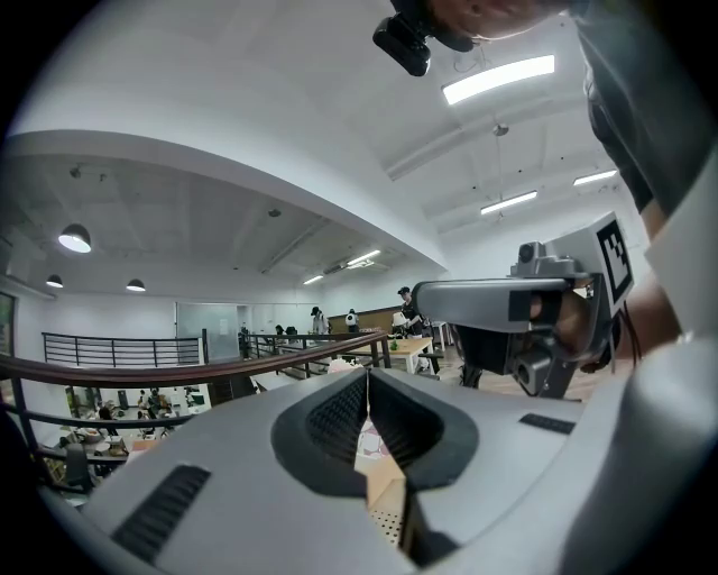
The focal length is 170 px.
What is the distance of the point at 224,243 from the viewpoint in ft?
12.097

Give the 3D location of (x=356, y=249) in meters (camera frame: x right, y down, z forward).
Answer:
(-0.203, -1.148, 5.246)

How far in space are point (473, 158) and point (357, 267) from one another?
4.662 meters

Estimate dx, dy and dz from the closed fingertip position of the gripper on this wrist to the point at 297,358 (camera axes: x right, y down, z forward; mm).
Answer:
(-383, 367, 796)

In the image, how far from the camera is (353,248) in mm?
5132

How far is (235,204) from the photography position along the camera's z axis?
262.0 cm

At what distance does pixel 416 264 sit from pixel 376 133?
12.848ft

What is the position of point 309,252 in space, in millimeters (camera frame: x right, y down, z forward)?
(-1605, -1029, 4902)

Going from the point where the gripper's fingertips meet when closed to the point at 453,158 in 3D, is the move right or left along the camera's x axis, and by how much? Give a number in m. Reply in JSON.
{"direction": "right", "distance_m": 1.579}

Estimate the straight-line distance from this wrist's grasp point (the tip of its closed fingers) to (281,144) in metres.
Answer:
1.663

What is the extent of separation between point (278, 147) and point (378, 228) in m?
1.274

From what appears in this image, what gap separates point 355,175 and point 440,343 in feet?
14.177

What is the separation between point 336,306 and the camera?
6112mm

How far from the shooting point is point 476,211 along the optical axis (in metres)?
3.649

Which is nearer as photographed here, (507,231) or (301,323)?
(507,231)

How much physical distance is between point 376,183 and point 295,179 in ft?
4.709

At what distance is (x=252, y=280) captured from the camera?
17.428ft

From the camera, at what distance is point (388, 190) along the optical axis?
2458 mm

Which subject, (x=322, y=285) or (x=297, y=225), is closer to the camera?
(x=297, y=225)

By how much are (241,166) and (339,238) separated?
366.1 centimetres

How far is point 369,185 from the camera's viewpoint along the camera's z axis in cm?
201.1

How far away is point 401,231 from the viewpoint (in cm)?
238.2

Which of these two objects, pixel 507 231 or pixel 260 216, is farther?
pixel 507 231

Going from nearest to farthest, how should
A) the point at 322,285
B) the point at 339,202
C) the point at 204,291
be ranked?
the point at 339,202 < the point at 204,291 < the point at 322,285

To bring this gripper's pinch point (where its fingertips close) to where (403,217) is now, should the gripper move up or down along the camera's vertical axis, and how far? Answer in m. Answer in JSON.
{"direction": "up", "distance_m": 1.193}

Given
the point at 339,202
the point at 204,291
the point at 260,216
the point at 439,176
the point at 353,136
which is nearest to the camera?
the point at 339,202

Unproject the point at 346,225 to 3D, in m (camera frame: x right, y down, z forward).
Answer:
(-0.173, -0.642, 1.713)
